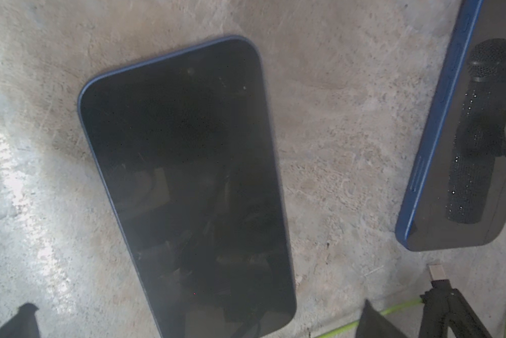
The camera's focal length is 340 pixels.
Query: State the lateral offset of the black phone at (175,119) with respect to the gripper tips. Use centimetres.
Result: It comes to 1.1 centimetres left.
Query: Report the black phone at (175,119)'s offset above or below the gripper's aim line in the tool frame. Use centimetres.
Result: Shift 3.0 centimetres up.
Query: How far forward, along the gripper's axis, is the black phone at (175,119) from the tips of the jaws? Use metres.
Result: It's 0.056 metres.
